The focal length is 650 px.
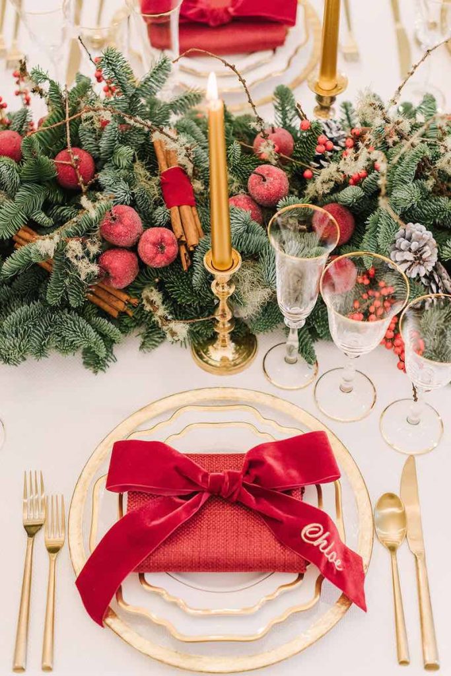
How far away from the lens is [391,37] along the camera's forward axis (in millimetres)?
1281

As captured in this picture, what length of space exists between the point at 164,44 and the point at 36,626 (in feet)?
2.99

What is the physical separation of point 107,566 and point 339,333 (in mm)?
404

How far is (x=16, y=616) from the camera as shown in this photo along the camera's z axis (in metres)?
0.78

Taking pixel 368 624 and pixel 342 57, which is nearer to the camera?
pixel 368 624

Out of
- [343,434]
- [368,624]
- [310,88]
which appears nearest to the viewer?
[368,624]

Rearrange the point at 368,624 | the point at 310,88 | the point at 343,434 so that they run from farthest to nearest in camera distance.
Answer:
the point at 310,88
the point at 343,434
the point at 368,624

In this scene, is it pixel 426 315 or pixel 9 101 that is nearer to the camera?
pixel 426 315

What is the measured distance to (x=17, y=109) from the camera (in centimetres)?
118

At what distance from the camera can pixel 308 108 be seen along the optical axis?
3.88 ft

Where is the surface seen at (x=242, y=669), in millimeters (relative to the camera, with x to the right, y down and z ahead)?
(18, 371, 726)

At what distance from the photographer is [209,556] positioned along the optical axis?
75 cm

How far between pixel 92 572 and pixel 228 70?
884mm

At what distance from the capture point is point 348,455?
853mm

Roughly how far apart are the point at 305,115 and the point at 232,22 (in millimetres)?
329

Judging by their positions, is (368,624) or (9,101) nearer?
(368,624)

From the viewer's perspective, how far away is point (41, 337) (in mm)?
925

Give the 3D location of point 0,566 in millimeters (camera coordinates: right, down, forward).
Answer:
(-281, 286, 814)

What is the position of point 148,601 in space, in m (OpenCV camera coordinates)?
(-0.09, 0.30, 0.75)

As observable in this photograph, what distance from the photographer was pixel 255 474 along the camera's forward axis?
2.56 feet

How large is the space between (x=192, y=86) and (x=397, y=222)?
497 millimetres

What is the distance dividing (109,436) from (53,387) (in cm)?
14

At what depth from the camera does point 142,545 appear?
75 centimetres
